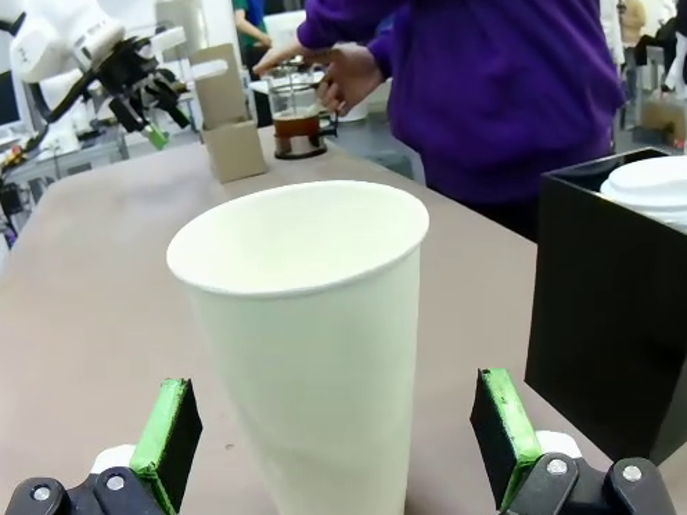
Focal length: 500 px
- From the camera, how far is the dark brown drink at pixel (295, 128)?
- 88.8 cm.
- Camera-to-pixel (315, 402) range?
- 15.1 cm.
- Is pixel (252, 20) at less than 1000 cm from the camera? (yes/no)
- Yes.
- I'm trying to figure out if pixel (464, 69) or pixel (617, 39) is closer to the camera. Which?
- Pixel (464, 69).
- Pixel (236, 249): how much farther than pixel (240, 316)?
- 5.7 cm.
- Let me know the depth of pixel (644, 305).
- 20.8 cm.
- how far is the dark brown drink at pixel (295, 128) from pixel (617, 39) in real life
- 374.6 cm.
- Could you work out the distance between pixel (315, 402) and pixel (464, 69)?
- 55.1 cm.
